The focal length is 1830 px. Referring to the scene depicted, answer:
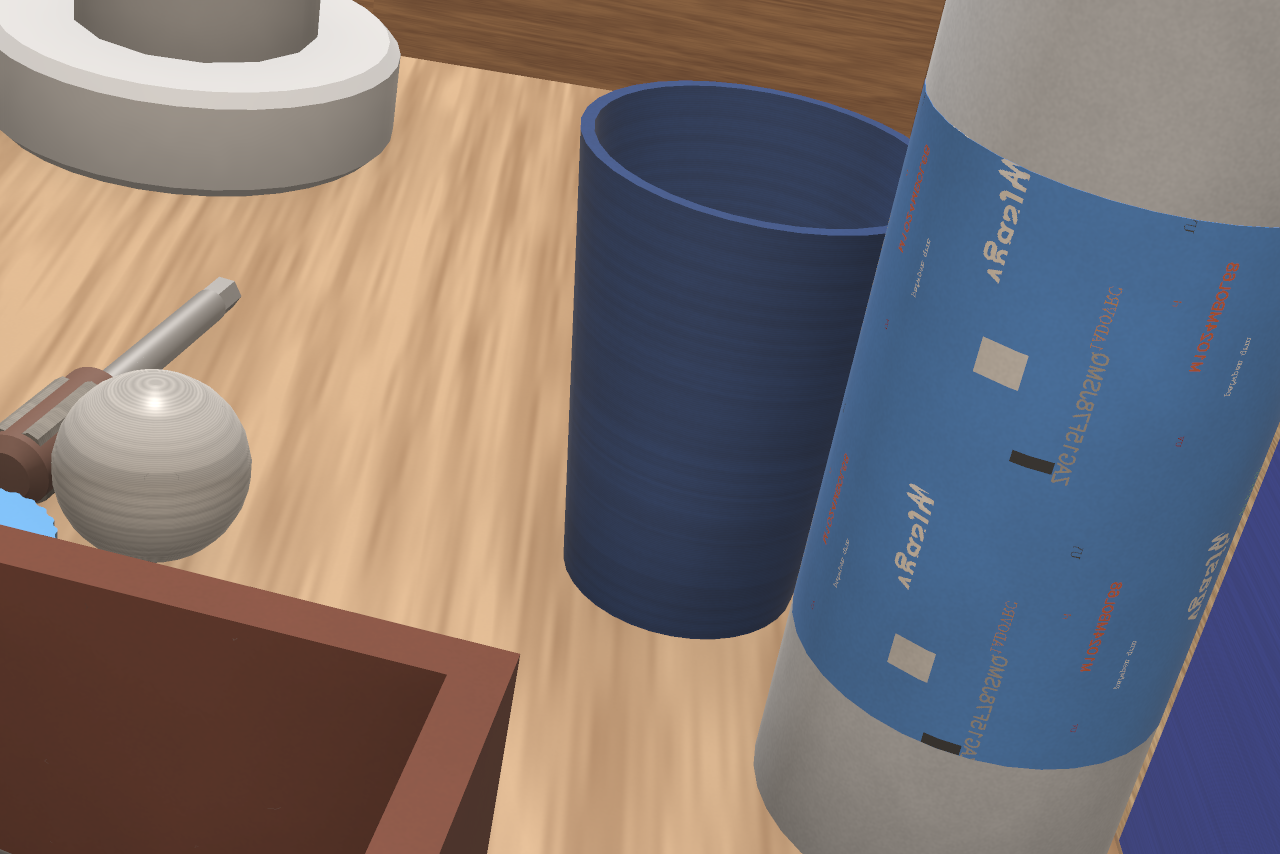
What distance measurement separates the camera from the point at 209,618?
277mm

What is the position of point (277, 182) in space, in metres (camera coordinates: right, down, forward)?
(-0.115, -0.078, 0.580)

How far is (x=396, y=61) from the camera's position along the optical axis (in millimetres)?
616

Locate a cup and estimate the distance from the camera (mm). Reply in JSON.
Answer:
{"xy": [713, 342], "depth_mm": 370}

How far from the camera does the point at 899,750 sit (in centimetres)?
33.8

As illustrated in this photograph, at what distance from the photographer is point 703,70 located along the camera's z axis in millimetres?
1265

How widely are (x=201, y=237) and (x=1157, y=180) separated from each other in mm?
347

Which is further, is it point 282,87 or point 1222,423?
point 282,87

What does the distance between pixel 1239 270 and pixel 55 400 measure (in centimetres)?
27.0

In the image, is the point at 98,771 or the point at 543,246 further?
the point at 543,246

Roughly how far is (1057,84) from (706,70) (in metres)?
1.006

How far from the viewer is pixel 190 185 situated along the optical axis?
1.866ft

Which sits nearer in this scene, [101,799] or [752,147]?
[101,799]

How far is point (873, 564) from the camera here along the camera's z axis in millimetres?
330

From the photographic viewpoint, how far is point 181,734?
29.0 cm

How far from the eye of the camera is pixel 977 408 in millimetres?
304

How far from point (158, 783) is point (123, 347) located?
21.6 centimetres

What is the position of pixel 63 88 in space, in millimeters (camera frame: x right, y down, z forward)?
(-176, -103, 557)
